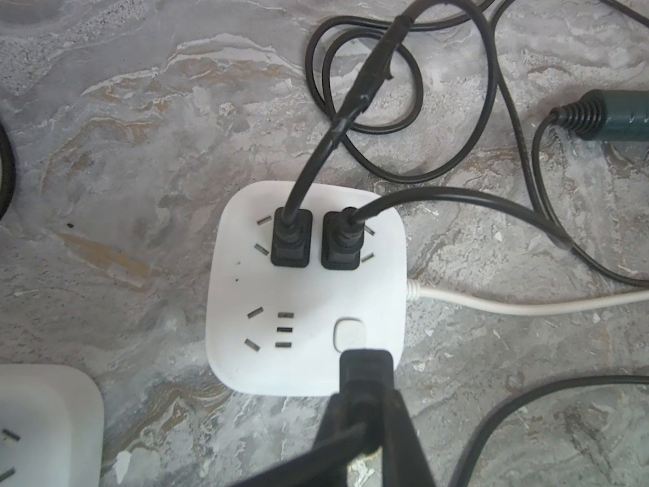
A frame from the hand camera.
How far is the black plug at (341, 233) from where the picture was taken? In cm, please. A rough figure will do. ~16 cm.
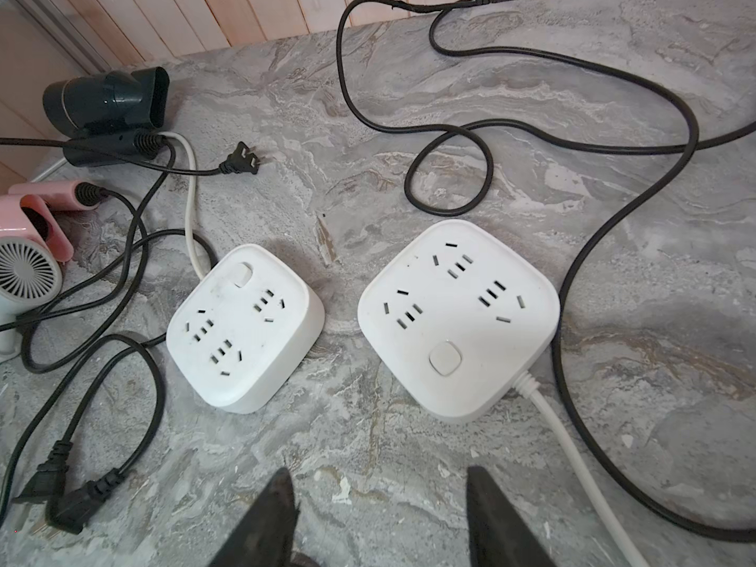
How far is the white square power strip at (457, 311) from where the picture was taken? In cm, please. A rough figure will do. ~21 cm.
